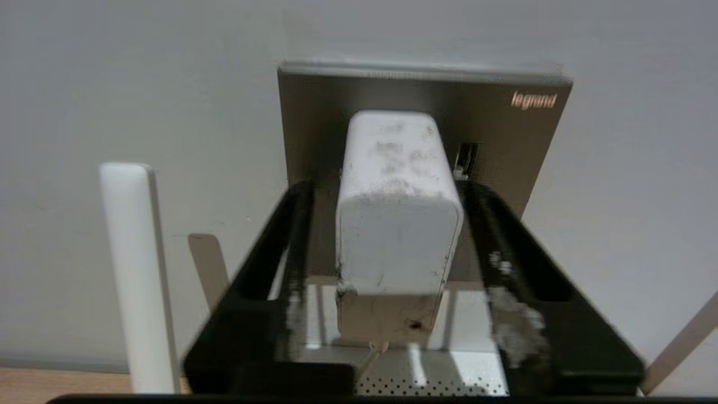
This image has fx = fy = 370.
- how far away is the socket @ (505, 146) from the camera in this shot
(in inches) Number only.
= 4.8
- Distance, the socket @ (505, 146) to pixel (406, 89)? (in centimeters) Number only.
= 3.9
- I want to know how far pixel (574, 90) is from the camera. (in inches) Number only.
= 4.6
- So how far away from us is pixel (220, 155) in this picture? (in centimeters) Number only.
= 13.7
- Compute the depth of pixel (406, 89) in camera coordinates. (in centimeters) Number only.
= 10.9
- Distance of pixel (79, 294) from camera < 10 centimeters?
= No.
